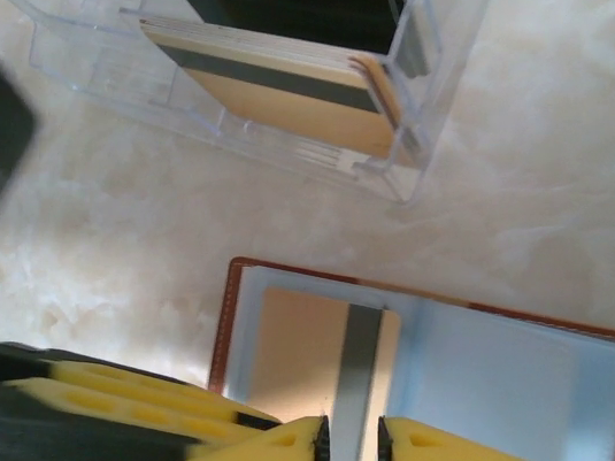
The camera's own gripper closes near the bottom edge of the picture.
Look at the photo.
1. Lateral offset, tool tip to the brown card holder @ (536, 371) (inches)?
2.1 in right
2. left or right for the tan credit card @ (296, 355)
left
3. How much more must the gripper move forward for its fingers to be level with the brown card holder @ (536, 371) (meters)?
around 0.038 m
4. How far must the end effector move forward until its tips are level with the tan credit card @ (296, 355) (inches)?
around 2.6 in
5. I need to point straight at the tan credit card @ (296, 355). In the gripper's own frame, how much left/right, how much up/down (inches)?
0.8 in left / 1.1 in down
